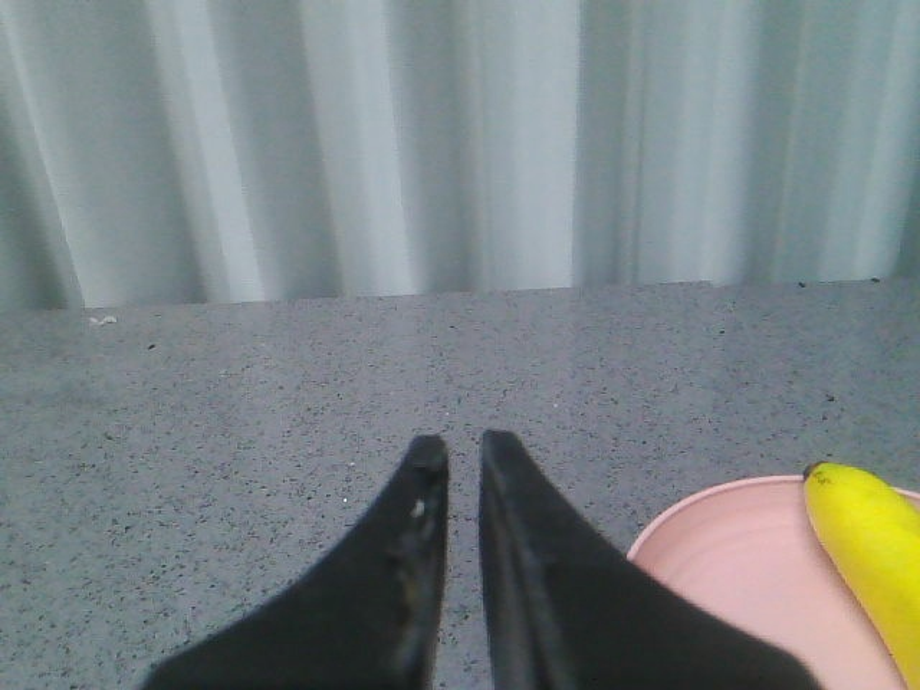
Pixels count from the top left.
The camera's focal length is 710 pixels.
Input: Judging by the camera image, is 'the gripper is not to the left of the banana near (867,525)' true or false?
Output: false
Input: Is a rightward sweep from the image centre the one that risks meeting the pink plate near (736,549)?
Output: yes
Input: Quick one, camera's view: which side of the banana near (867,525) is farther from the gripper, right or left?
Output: right
